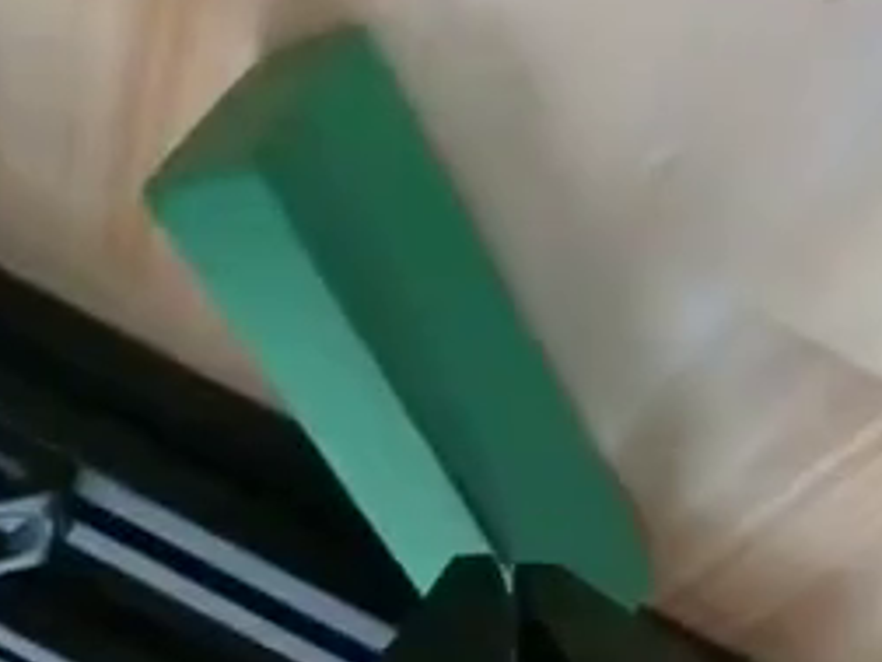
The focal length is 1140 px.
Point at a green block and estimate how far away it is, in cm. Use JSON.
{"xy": [306, 197], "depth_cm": 9.6}
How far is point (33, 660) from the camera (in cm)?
17.6
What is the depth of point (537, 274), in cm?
11.4
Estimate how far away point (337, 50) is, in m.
0.099
